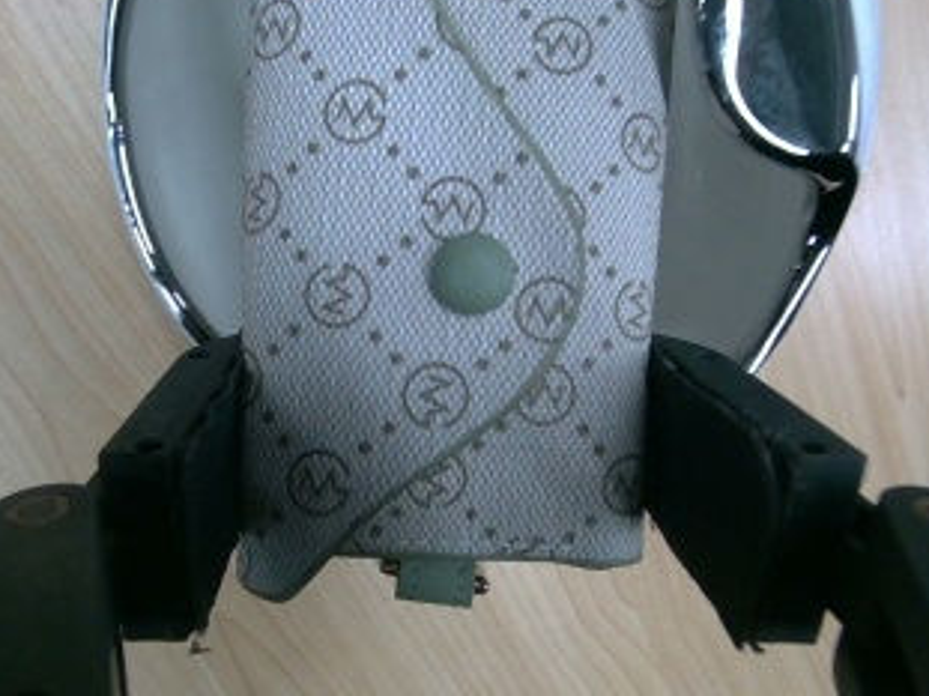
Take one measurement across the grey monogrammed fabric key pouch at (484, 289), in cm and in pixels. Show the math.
Real size ≈ 5.4 cm
Opposite edges: (245, 287), (649, 291)
Size in pixels = √((649 - 245)² + (291 - 287)²) = 404 px
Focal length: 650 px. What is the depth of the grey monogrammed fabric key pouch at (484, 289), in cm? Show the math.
Depth = focal length × real size / size in pixels = 650 × 5.4 / 404 = 8.7 cm
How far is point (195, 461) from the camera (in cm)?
7.0
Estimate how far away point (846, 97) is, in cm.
9.1
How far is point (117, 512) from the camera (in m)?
0.066
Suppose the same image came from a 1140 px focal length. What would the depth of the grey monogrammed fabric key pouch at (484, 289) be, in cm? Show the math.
Depth = focal length × real size / size in pixels = 1140 × 5.4 / 404 = 15.2 cm
